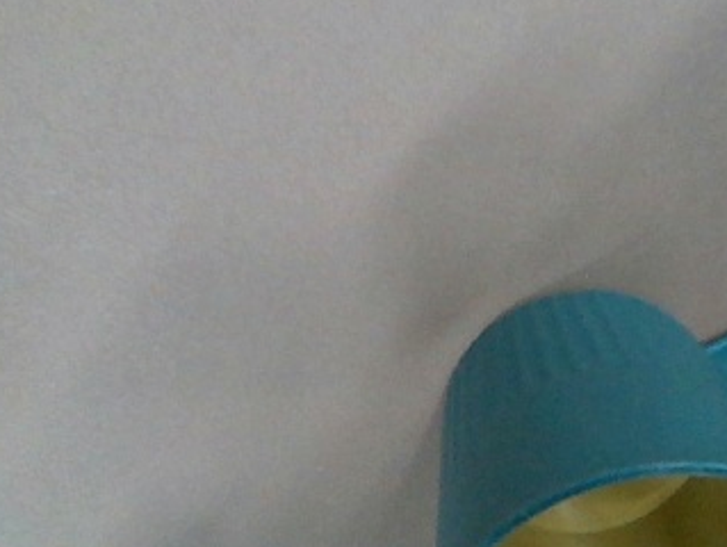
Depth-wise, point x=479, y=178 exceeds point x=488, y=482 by 6 centimetres.
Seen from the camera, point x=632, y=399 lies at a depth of 16 centimetres.
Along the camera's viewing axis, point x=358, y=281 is 23 centimetres out.
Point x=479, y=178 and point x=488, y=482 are 9 centimetres apart.
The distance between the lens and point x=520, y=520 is 14 centimetres.
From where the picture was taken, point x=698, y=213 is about 22 centimetres away.
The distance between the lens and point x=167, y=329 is 24 centimetres.
